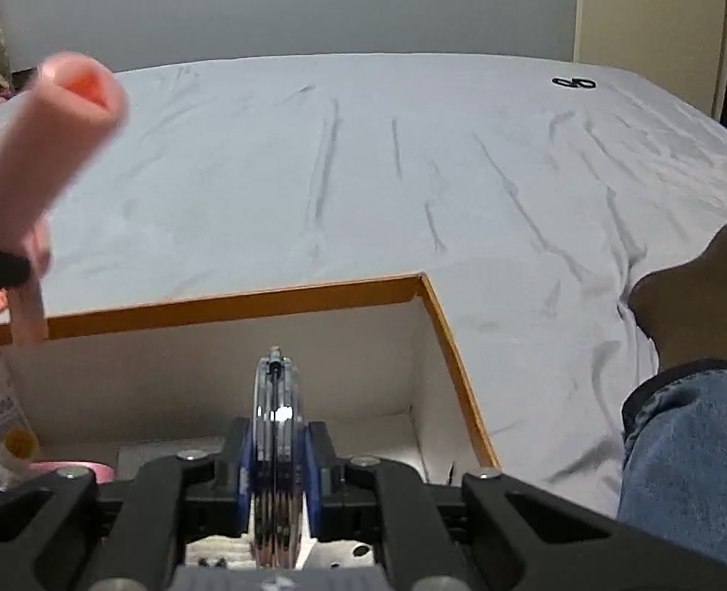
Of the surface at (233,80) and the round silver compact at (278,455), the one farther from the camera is the surface at (233,80).
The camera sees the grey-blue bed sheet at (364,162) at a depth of 665 mm.
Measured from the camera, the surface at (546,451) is 318 mm away.
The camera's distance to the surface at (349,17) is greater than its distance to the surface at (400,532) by 1705 mm.
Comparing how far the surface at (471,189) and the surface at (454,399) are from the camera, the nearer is the surface at (454,399).
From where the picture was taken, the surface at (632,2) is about 1689 mm away.
